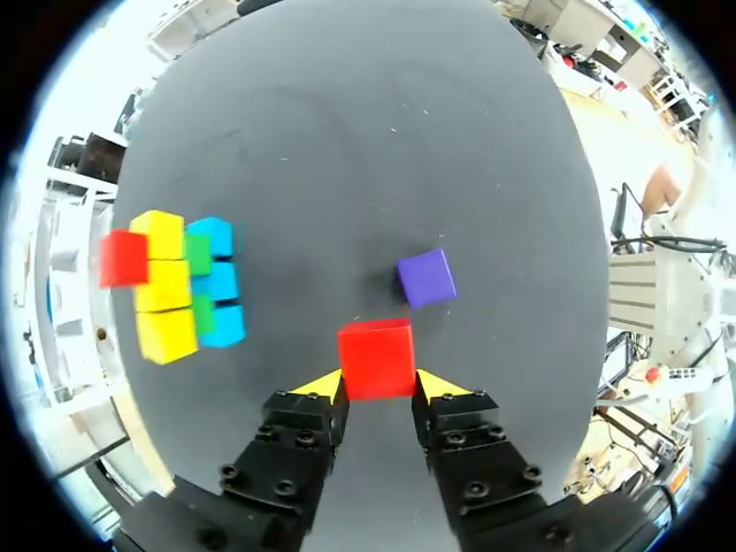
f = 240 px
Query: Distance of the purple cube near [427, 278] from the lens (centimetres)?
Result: 14.0 centimetres
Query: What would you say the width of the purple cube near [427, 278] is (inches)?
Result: 1.2 inches
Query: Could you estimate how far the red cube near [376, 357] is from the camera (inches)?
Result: 3.6 inches
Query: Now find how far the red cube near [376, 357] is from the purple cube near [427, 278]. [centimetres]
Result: 6.4 centimetres
